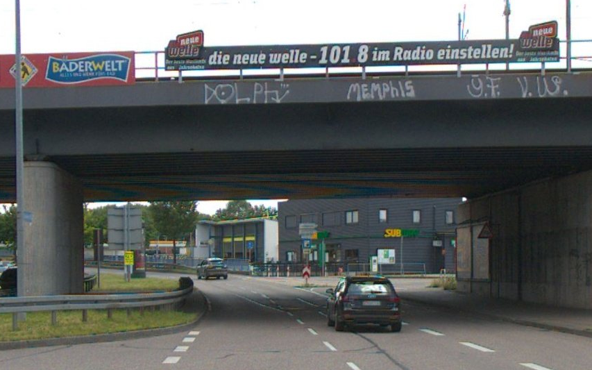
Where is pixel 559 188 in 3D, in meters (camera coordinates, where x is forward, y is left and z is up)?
(43.20, -10.09, -0.13)

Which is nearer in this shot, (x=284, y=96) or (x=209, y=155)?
(x=284, y=96)

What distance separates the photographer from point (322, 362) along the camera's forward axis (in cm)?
1974

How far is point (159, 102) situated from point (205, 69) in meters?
1.71

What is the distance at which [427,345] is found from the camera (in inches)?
993

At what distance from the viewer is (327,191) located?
55.3m

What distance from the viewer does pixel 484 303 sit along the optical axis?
48.7 meters

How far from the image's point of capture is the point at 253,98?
1371 inches

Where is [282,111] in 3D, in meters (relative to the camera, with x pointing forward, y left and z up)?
(36.98, 0.46, 2.28)

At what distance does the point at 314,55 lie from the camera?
34.7 meters

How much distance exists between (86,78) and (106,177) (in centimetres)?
1187

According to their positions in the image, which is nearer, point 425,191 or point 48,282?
point 48,282

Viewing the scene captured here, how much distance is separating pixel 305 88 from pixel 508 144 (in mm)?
6916

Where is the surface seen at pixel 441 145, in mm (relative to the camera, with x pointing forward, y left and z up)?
(36454, -4708, 1214)

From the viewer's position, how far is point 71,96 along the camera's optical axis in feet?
116

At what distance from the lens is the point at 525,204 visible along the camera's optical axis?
48.2 meters

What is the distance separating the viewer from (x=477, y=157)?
39954mm

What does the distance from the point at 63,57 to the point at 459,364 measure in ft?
65.4

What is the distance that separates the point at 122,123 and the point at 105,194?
18232 millimetres

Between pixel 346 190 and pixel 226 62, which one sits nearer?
pixel 226 62

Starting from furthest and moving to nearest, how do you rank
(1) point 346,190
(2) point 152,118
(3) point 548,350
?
(1) point 346,190 → (2) point 152,118 → (3) point 548,350

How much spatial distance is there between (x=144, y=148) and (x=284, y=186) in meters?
14.7

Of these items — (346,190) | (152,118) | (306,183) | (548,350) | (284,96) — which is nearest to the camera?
(548,350)
